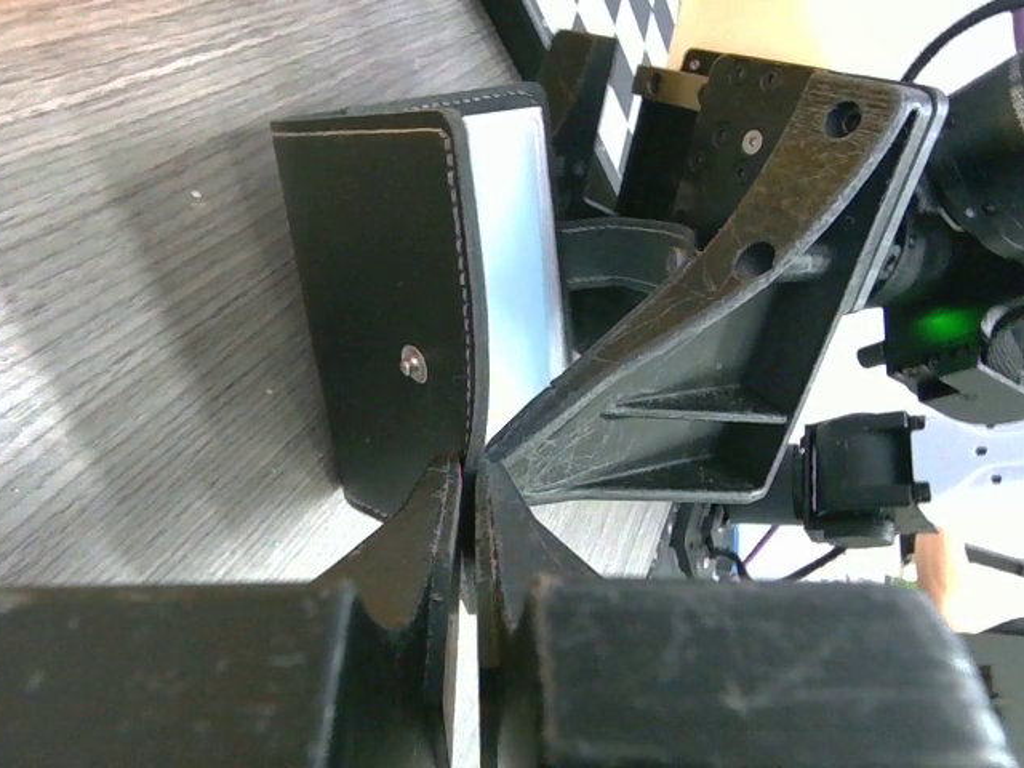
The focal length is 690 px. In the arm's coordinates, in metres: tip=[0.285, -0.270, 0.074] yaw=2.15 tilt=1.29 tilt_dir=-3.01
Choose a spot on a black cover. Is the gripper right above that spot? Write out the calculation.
Black cover: pixel (375, 164)
Where the gripper would land: (267, 477)
Gap right in the picture: about -0.023 m (as if seen from straight overhead; perspective puts the point's pixel right of the landing spot)
Gap up in the picture: about 0.063 m
Picture right, in the arm's axes = (cos(yaw), sin(yaw)) = (cos(2.15), sin(2.15)) = (-0.547, 0.837)
Picture up, in the arm's axes = (-sin(yaw), cos(yaw)) = (-0.837, -0.547)
Move = gap right * picture right + gap up * picture up = -0.023 * (-0.547, 0.837) + 0.063 * (-0.837, -0.547) = (-0.040, -0.054) m
New position = tip + move = (0.285, -0.270) + (-0.040, -0.054) = (0.245, -0.324) m
Distance to move = sqrt((-0.040)^2 + (-0.054)^2) = 0.067 m
Lined up (within 0.02 m)? 0.067 >= 0.02, so no
